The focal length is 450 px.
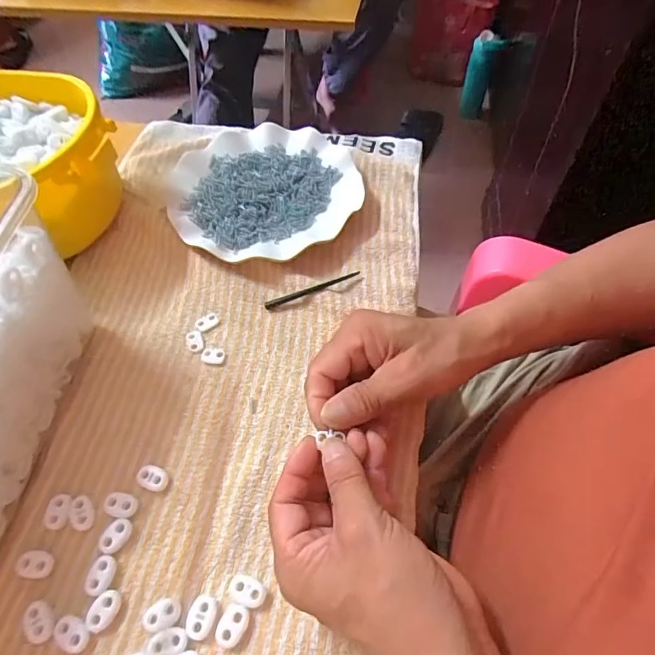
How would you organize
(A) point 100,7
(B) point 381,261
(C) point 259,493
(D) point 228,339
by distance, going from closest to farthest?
1. (C) point 259,493
2. (D) point 228,339
3. (B) point 381,261
4. (A) point 100,7

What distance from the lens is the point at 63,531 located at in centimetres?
29.3

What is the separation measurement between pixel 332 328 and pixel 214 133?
292mm

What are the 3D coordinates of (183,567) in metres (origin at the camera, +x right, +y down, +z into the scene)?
(-0.091, 0.152, 0.284)

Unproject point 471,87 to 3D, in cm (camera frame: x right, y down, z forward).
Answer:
(41.8, -69.7, 133.4)

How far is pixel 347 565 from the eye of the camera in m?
0.218

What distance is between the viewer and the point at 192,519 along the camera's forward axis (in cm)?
30.0

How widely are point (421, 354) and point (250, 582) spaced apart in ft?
0.569

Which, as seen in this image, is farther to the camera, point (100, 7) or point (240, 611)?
point (100, 7)

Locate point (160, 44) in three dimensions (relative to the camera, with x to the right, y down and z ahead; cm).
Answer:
(-50.3, -85.1, 136.5)

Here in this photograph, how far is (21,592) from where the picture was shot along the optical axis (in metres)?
0.275

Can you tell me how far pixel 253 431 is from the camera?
0.331m

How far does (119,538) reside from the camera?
0.290 metres

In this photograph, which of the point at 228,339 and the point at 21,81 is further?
the point at 21,81

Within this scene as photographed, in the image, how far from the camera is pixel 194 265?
1.349 ft

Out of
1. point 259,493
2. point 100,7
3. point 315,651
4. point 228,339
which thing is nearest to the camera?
point 315,651

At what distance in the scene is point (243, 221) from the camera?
424 mm

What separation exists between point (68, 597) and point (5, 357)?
0.151 metres

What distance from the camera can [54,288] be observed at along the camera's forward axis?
0.304 metres

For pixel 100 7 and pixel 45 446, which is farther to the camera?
pixel 100 7

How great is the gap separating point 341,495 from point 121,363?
224 millimetres

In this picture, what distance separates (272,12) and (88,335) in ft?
1.946

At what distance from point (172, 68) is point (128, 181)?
119.1cm
